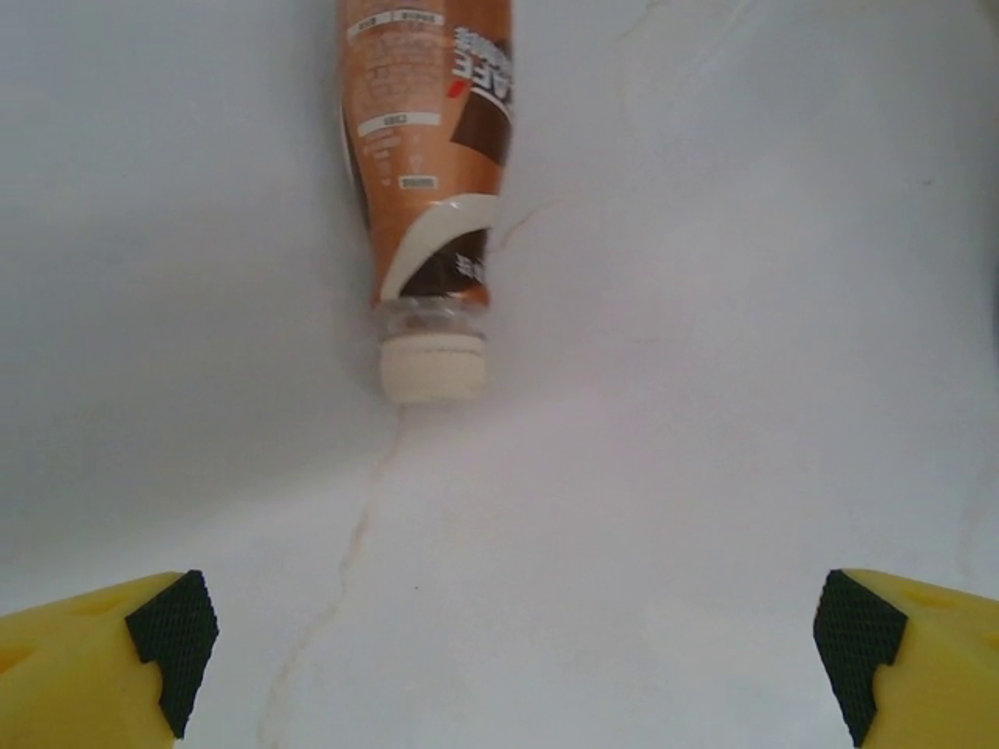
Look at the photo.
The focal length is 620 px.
Q: What is the fingertip distance to the white cap located at [428, 367]?
Options: 4 inches | 6 inches
A: 4 inches
Q: How far is the bottle located at [425, 63] from the end of the gripper fingers?
Options: 10 inches | 6 inches | 16 inches | 4 inches
A: 6 inches
